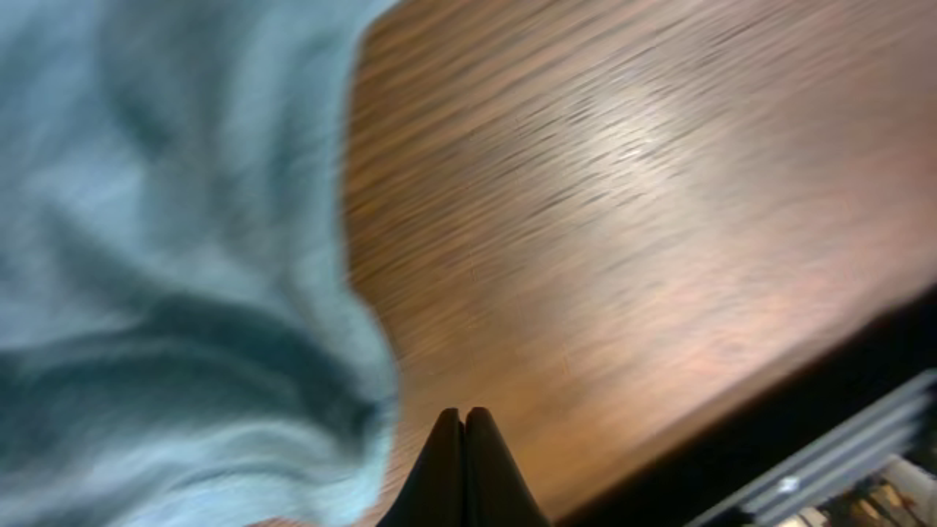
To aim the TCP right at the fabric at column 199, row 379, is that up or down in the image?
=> up
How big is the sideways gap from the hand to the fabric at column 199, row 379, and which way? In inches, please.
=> left 1.9 in
